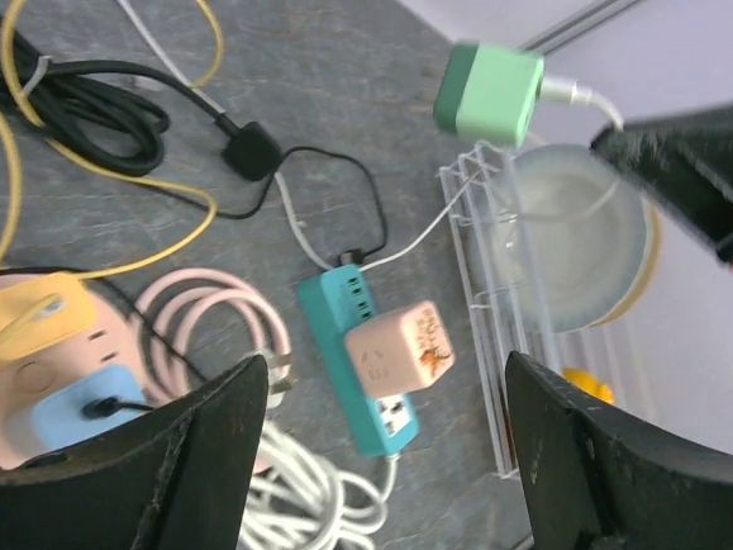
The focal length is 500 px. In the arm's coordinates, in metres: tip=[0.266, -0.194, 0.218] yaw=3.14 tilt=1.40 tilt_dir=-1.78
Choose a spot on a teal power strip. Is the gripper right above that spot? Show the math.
Teal power strip: pixel (334, 298)
Where the gripper would land: (101, 441)
Gap right in the picture ≈ 0.134 m
Gap up in the picture ≈ 0.122 m
Picture right, in the arm's axes = (cos(yaw), sin(yaw)) = (cos(3.14), sin(3.14)) = (-1.000, 0.002)
Picture up, in the arm's axes = (-sin(yaw), cos(yaw)) = (-0.002, -1.000)
Move = gap right × picture right + gap up × picture up = 0.134 × (-1.000, 0.002) + 0.122 × (-0.002, -1.000) = (-0.134, -0.122) m
New position = tip + move = (0.266, -0.194) + (-0.134, -0.122) = (0.132, -0.316) m
Distance to move = √((-0.134)² + (-0.122)²) = 0.181 m
Lined up (within 0.02 m)? 0.181 ≥ 0.02, so no
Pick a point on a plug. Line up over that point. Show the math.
Plug: pixel (489, 89)
Where the gripper would land: (101, 441)
Gap right in the picture ≈ 0.056 m
Gap up in the picture ≈ 0.149 m
Picture right, in the arm's axes = (cos(yaw), sin(yaw)) = (cos(3.14), sin(3.14)) = (-1.000, 0.002)
Picture up, in the arm's axes = (-sin(yaw), cos(yaw)) = (-0.002, -1.000)
Move = gap right × picture right + gap up × picture up = 0.056 × (-1.000, 0.002) + 0.149 × (-0.002, -1.000) = (-0.056, -0.149) m
New position = tip + move = (0.266, -0.194) + (-0.056, -0.149) = (0.210, -0.343) m
Distance to move = √((-0.056)² + (-0.149)²) = 0.159 m
Lined up already (within 0.02 m)? 0.159 ≥ 0.02, so no
